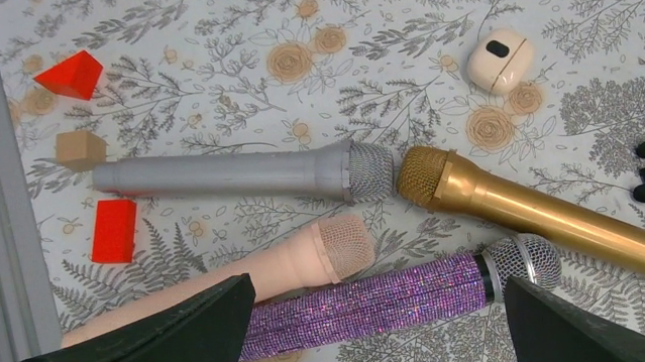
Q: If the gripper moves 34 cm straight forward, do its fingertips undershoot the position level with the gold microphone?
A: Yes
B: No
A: B: No
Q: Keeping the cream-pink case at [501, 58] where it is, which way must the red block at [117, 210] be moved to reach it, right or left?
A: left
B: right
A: B: right
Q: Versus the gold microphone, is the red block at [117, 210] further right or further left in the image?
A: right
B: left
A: B: left
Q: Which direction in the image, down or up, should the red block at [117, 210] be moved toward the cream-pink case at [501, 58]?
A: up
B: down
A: A: up
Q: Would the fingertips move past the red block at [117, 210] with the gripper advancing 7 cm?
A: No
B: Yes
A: A: No
